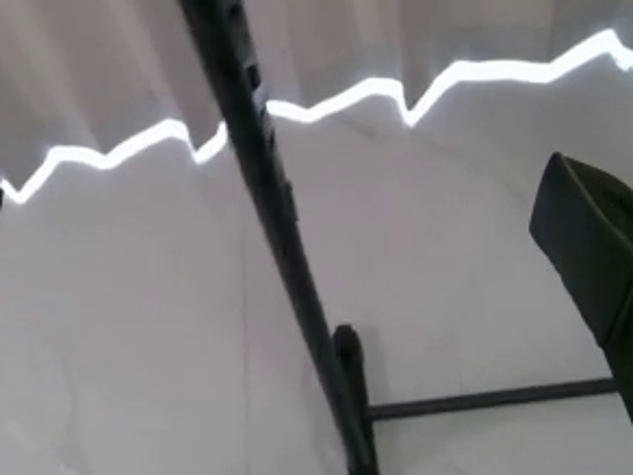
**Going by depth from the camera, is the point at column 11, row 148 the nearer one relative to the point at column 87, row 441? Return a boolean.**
false

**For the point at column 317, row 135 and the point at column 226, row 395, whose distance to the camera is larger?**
the point at column 317, row 135

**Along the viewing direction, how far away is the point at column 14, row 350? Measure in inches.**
about 42.6 in

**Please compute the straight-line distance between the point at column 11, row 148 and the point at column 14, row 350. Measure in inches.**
about 15.0 in

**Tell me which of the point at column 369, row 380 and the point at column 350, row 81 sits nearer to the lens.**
the point at column 369, row 380

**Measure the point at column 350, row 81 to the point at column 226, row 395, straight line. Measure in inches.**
about 23.0 in

